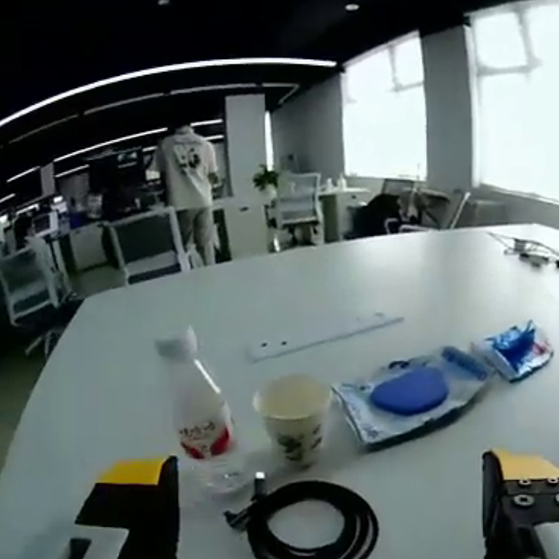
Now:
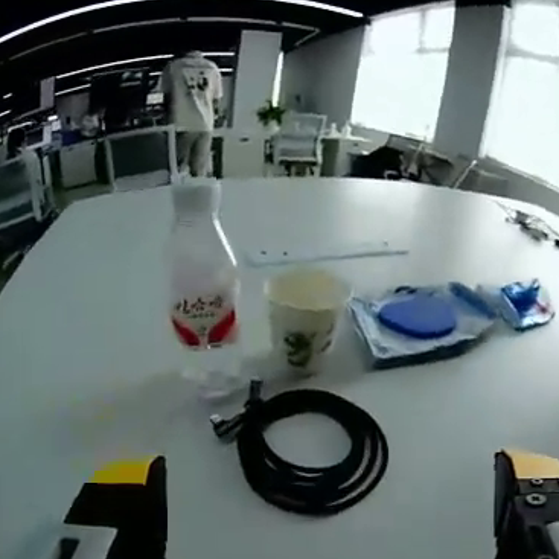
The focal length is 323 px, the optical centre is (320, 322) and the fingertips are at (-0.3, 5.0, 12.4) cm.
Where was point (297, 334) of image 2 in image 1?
[288, 437]
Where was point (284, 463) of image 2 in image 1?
[286, 546]
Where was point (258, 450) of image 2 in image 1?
[264, 536]
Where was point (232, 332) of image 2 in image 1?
[229, 445]
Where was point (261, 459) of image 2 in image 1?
[267, 543]
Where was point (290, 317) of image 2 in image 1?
[278, 425]
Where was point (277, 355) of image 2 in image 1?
[276, 452]
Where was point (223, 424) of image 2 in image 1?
[233, 517]
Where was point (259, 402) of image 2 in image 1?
[263, 496]
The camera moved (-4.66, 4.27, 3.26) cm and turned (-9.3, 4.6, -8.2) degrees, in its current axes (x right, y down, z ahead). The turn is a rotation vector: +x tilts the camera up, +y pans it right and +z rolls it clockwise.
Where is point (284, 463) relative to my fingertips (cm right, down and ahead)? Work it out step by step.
In image 1: (286, 546)
Lens distortion: too large to triangulate
Depth by eye ≈ 21.1 cm
Right of the camera ≈ -2.6 cm
Down from the camera ≈ 10.0 cm
From the fingertips = (right, down, depth) − fingertips = (-2.6, 10.0, 21.1) − (-0.3, 5.0, 12.4) = (-2.3, 5.0, 8.7) cm
If I closed now, would that point be between the fingertips? no
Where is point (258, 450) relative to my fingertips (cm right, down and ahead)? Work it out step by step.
In image 1: (264, 536)
Lens distortion: too large to triangulate
Depth by eye ≈ 21.9 cm
Right of the camera ≈ -4.5 cm
Down from the camera ≈ 9.3 cm
From the fingertips = (right, down, depth) − fingertips = (-4.5, 9.3, 21.9) − (-0.3, 5.0, 12.4) = (-4.2, 4.3, 9.5) cm
If I closed now, would that point be between the fingertips? no
